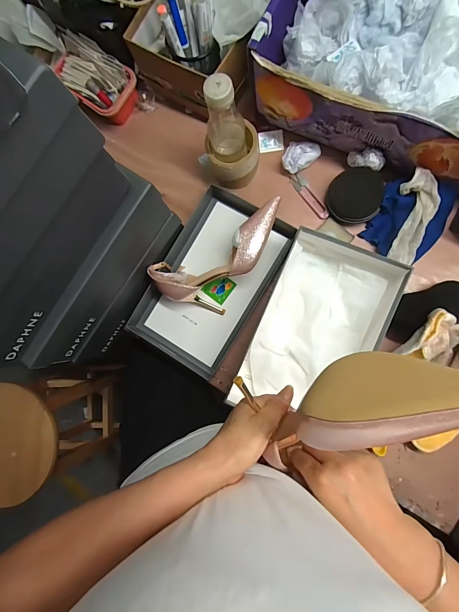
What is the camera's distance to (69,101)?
0.259 m

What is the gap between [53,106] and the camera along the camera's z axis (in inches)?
9.82

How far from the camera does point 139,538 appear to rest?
26.0 centimetres

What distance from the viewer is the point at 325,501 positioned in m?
0.281

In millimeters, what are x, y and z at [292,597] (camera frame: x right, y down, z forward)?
(38, 175, 184)

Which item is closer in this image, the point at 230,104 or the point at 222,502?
the point at 222,502

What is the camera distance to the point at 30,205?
0.949 feet

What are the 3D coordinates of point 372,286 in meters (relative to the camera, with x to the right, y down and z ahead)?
(0.234, -0.031, 0.502)

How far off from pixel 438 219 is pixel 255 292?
323 mm

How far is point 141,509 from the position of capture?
27.2 cm

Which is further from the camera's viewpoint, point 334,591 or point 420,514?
point 420,514

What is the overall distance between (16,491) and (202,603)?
748 mm

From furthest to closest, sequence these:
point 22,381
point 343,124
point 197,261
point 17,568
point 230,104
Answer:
point 22,381, point 197,261, point 343,124, point 230,104, point 17,568

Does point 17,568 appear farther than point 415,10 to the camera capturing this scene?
No

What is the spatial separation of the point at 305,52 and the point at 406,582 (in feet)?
2.135

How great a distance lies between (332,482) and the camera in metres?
0.288

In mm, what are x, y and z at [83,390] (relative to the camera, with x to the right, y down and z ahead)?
(-436, 254, 919)

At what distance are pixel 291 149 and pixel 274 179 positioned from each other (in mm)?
58

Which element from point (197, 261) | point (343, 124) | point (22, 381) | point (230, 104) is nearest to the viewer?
point (230, 104)

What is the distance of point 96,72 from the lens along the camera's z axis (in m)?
0.577

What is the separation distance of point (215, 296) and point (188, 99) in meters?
0.378

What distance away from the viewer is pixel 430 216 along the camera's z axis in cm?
48.1

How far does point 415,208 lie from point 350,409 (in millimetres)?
405
